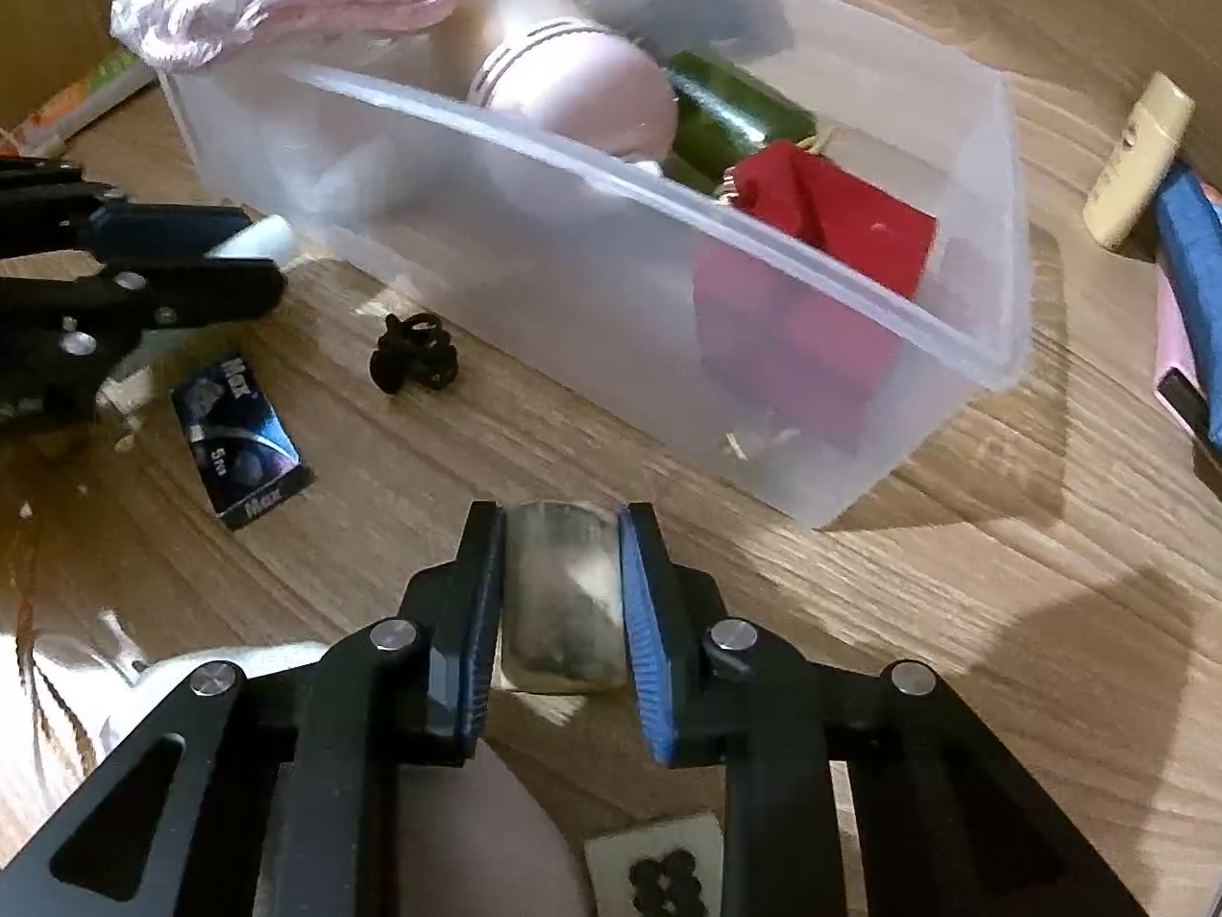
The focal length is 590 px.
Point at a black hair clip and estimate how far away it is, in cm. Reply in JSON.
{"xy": [417, 354], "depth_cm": 14.9}
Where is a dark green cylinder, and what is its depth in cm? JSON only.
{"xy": [734, 118], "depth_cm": 17.6}
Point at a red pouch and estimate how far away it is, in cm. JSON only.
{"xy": [835, 219], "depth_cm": 15.3}
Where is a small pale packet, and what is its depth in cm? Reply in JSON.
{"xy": [563, 608], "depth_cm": 10.8}
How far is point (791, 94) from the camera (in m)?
0.205
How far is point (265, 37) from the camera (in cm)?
12.1
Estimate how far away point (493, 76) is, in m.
0.158
